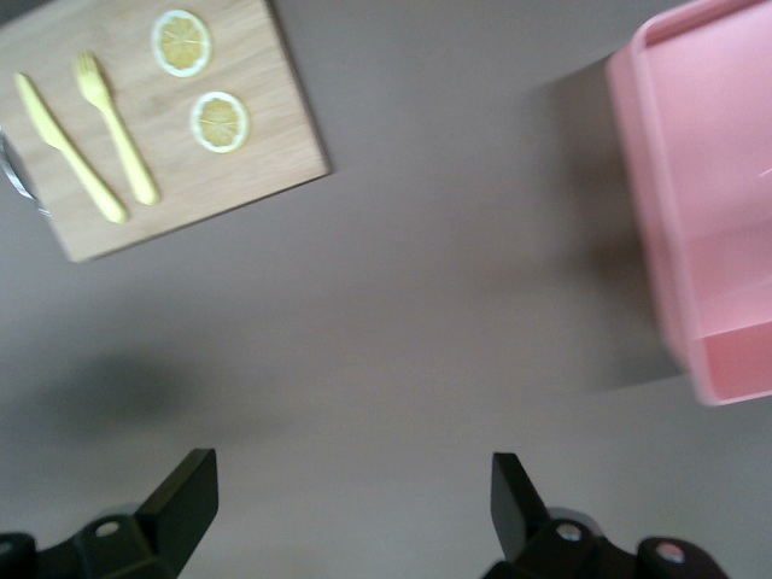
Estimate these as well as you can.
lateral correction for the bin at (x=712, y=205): right
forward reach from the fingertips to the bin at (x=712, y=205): 29.1 cm
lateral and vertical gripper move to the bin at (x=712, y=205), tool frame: 32.3 cm to the right / 10.9 cm up
